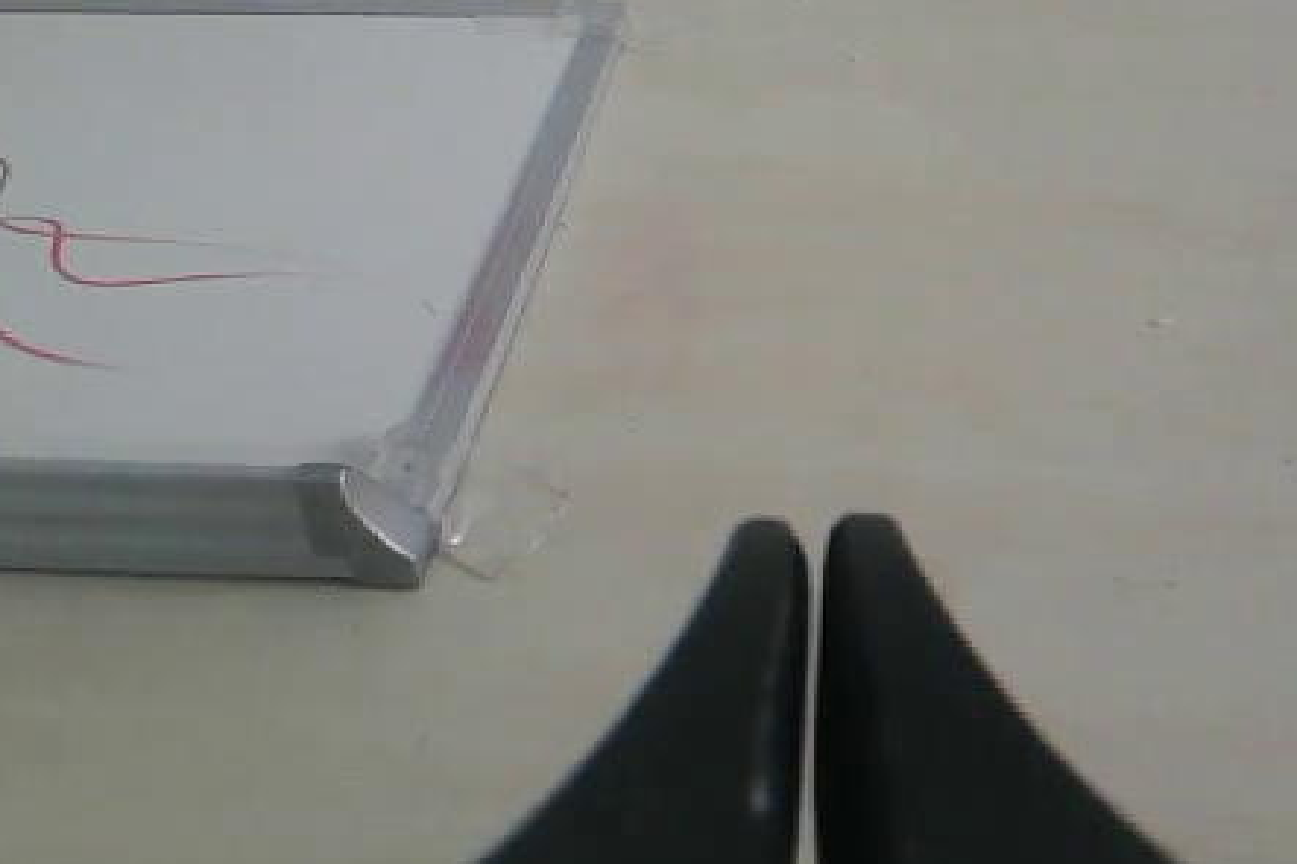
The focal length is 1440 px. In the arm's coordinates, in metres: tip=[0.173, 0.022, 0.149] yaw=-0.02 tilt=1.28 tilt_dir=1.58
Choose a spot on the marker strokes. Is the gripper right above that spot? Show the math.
Marker strokes: pixel (62, 256)
Going straight down, the gripper lands: below the picture
Error right in the picture ~ -0.234 m
Error up in the picture ~ 0.263 m
Picture right, in the arm's axes = (cos(yaw), sin(yaw)) = (cos(-0.02), sin(-0.02)) = (1.000, -0.020)
Picture up, in the arm's axes = (-sin(yaw), cos(yaw)) = (0.020, 1.000)
Move = error right * picture right + error up * picture up = -0.234 * (1.000, -0.020) + 0.263 * (0.020, 1.000) = (-0.229, 0.268) m
Goal = tip + move = (0.173, 0.022) + (-0.229, 0.268) = (-0.056, 0.290) m
Distance to move = sqrt((-0.229)**2 + 0.268**2) = 0.353 m
Lined up (within 0.02 m)? 0.353 >= 0.02, so no
